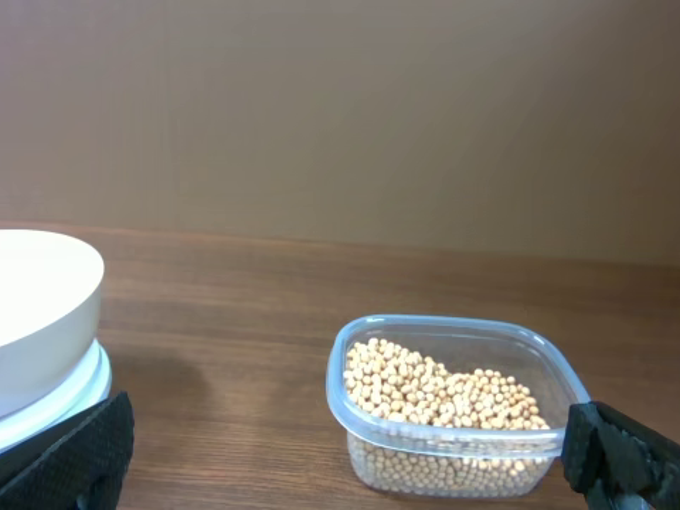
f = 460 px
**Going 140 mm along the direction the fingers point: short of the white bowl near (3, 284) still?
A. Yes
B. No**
A

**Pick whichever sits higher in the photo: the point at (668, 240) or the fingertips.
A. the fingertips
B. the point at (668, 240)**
B

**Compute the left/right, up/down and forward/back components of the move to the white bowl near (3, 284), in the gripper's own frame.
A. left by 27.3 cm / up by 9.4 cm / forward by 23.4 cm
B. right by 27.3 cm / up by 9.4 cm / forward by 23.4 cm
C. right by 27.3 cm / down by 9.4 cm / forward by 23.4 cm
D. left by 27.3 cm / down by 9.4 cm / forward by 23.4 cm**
D

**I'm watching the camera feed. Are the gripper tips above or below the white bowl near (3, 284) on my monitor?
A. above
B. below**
B

